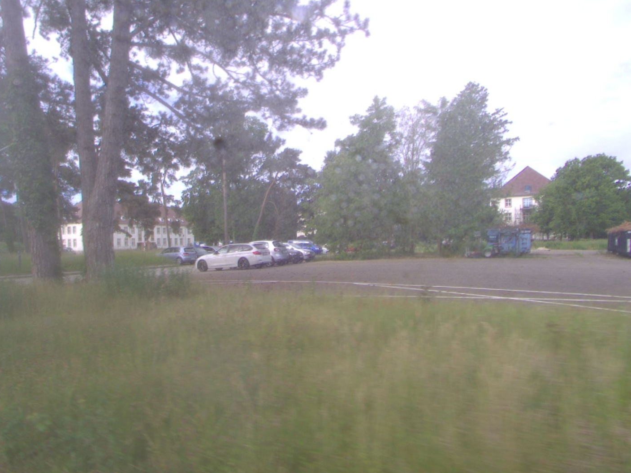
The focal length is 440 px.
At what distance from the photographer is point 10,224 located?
66.6m

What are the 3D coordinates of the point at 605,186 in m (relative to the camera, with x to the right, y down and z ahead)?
(41.22, -6.80, 68.06)

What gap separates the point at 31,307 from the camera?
311 inches

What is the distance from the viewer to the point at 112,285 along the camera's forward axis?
28.3ft

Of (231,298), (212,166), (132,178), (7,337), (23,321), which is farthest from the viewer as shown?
(132,178)

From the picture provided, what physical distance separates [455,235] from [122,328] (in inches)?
989

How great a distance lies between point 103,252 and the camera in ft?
36.1

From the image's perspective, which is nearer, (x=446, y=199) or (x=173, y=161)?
(x=173, y=161)

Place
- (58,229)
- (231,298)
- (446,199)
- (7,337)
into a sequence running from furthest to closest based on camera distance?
(446,199), (58,229), (231,298), (7,337)

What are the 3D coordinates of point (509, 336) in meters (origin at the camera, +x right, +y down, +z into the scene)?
(2.12, 1.06, 5.05)

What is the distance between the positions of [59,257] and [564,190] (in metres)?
73.0

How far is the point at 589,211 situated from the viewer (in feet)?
216

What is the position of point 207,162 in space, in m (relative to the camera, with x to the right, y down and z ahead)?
(-4.15, -2.73, 16.60)

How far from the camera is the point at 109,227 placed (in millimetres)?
11237

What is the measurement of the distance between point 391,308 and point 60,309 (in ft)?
18.8

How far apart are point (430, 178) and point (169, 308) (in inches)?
905

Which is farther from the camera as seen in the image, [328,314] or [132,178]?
[132,178]

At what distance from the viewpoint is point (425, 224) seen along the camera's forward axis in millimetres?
32140

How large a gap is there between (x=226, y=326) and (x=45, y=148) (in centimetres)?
850

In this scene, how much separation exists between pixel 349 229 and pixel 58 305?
21.4 metres

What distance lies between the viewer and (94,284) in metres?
8.73

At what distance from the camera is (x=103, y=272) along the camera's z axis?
8837 millimetres

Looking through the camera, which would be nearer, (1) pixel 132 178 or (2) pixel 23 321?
(2) pixel 23 321
